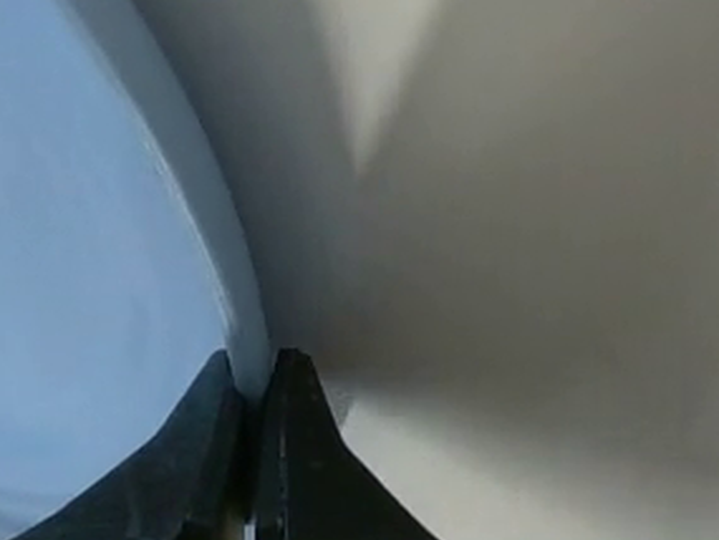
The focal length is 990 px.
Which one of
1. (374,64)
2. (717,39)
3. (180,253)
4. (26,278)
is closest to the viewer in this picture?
(717,39)

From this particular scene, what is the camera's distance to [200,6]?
0.125 metres

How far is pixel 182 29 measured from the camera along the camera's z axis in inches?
5.08

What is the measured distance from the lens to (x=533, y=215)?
0.363 feet

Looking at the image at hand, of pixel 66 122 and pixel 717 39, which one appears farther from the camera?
pixel 66 122

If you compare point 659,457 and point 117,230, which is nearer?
point 659,457

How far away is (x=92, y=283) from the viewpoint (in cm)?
15.2

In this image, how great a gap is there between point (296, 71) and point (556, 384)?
0.049 metres

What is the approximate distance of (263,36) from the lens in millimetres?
121

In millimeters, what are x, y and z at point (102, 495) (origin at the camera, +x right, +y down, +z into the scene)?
(-23, 20, 89)

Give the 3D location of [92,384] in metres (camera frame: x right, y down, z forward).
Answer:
(-0.046, 0.020, 0.167)

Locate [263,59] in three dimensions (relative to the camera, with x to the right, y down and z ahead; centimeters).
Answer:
(-1.2, -2.6, 12.3)

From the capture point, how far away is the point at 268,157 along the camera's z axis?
13.2 centimetres

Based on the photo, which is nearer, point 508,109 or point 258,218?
point 508,109

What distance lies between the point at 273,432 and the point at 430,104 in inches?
1.58

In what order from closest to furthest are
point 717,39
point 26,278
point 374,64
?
point 717,39 → point 374,64 → point 26,278

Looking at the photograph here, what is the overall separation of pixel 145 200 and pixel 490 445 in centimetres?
5.7

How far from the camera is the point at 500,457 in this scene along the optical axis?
13.4cm

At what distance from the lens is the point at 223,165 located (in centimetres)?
13.8

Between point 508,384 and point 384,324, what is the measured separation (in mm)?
19

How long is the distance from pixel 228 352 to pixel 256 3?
1.77 inches

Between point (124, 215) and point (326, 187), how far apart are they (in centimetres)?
3.1

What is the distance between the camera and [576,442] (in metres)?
0.124
